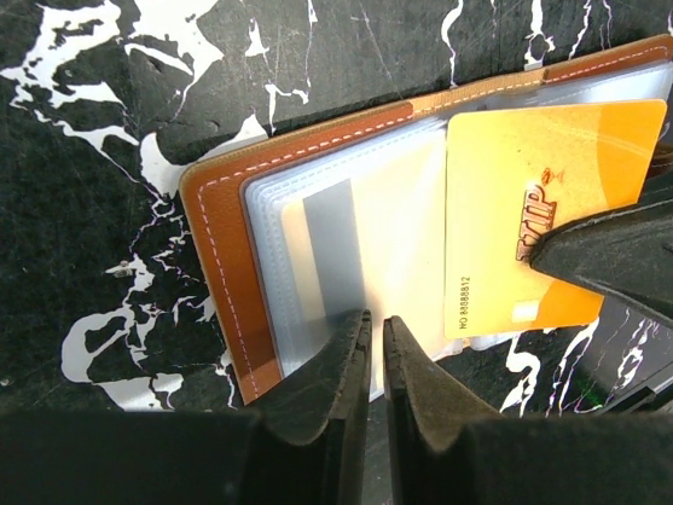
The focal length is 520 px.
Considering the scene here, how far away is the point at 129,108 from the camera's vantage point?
102 millimetres

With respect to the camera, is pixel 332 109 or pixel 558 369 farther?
pixel 558 369

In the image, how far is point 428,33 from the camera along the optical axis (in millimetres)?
123

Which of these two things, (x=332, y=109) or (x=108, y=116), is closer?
(x=108, y=116)

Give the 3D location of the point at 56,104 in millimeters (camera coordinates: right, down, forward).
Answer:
(-49, -26, 96)

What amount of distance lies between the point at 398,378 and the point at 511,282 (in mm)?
80

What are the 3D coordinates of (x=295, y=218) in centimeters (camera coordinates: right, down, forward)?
(-0.9, -0.8, 11.9)

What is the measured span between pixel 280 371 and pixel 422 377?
2.40 inches

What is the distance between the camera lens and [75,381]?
5.03 inches

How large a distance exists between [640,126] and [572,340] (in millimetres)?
154

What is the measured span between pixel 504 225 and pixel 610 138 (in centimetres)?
3.6

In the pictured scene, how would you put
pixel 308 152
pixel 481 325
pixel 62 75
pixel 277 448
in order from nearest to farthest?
pixel 277 448 < pixel 62 75 < pixel 308 152 < pixel 481 325

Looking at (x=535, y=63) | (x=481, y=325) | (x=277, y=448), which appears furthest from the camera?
(x=481, y=325)

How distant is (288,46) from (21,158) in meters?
0.054

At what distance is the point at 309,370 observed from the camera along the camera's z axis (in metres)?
0.100

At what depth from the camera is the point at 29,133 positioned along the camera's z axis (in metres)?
0.096

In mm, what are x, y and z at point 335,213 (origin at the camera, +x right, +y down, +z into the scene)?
(0, -9, 125)

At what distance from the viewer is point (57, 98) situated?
0.096 metres

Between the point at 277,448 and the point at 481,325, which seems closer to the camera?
the point at 277,448

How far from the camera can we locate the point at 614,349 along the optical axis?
11.28 inches

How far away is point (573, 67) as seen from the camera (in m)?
0.147

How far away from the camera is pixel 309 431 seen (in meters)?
0.068

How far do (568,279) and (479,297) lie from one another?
1.09 inches
